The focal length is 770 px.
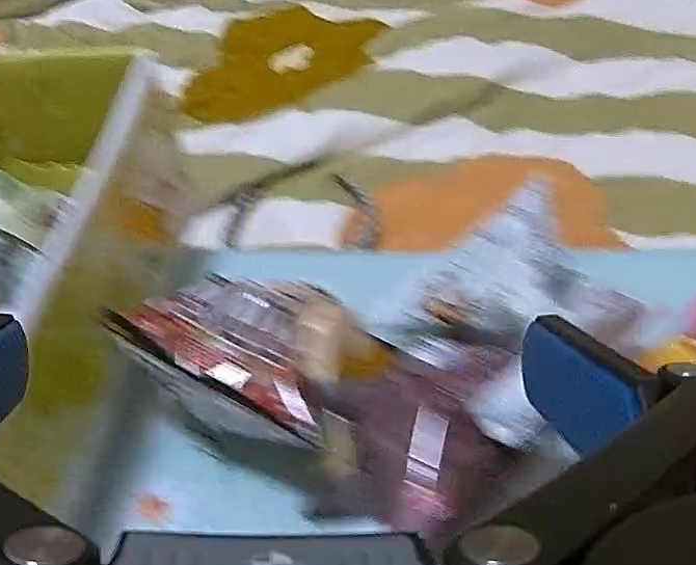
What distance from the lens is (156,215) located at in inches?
15.67

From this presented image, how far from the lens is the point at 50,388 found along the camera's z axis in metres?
0.308

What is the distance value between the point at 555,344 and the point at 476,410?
171 mm

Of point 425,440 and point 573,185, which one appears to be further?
point 573,185

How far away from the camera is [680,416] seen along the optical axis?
8.3 cm

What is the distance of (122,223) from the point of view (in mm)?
355

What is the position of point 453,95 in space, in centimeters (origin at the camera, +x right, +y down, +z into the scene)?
(11.2, -19.2, 78.4)

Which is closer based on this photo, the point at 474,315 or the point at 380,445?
the point at 380,445

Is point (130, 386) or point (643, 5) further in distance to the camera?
point (643, 5)

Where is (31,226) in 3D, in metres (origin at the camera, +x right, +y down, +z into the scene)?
(-0.162, -0.025, 0.374)

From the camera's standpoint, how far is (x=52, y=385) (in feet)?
1.019

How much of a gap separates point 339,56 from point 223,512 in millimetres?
622

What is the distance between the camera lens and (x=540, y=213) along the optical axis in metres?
0.362

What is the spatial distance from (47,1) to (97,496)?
90.4 cm

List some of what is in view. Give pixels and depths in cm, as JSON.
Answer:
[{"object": "loose snacks", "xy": [311, 364], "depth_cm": 33.6}]

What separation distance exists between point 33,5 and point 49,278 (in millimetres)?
910

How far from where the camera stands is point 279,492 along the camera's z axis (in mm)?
361

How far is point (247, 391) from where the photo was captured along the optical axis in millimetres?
322
